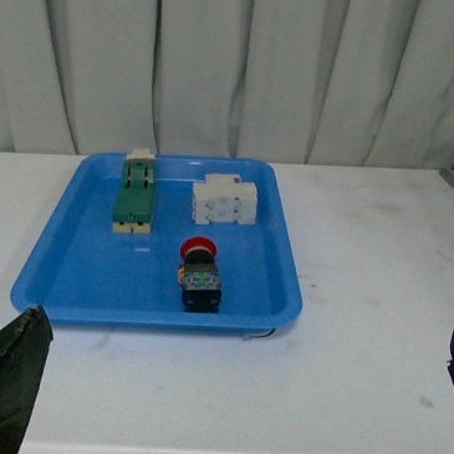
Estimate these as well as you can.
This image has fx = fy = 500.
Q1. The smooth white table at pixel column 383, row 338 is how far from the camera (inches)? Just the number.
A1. 17.9

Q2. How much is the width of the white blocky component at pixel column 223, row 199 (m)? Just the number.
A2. 0.075

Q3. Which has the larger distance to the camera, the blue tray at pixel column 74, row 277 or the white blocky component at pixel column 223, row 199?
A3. white blocky component

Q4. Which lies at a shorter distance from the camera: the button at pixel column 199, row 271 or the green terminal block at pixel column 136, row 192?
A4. button

